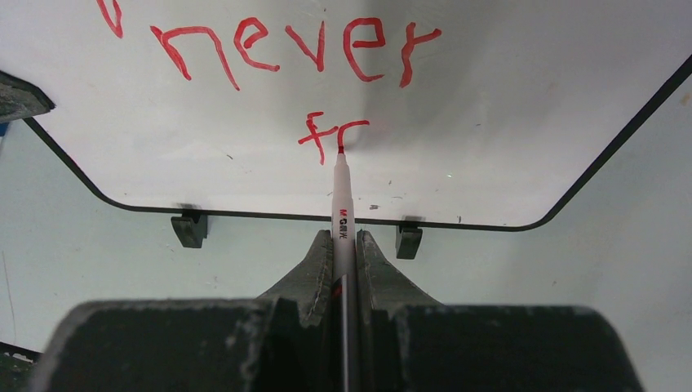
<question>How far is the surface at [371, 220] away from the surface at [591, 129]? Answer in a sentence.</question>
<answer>From the surface at [371, 220] to the surface at [591, 129] it is 13.7 centimeters.</answer>
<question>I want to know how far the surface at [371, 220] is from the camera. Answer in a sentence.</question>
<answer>From the viewpoint of this photo, the surface at [371, 220] is 24.6 centimeters away.</answer>
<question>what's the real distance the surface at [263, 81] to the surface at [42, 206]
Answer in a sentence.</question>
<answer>The real-world distance between the surface at [263, 81] and the surface at [42, 206] is approximately 22.7 centimeters.</answer>
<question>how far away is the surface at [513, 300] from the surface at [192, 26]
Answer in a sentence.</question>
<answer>The distance of the surface at [192, 26] from the surface at [513, 300] is about 27.3 centimeters.</answer>
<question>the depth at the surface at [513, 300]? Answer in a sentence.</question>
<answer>The camera depth at the surface at [513, 300] is 26.9 centimeters.</answer>
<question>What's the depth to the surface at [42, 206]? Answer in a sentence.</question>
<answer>The distance from the camera to the surface at [42, 206] is 26.1 centimeters.</answer>
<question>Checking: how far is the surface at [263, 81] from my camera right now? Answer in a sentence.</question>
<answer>The photo places the surface at [263, 81] at a depth of 15.6 centimeters.</answer>
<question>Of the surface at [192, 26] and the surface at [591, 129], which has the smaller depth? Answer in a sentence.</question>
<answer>Of the surface at [591, 129] and the surface at [192, 26], the one nearer the lens is the surface at [192, 26].</answer>
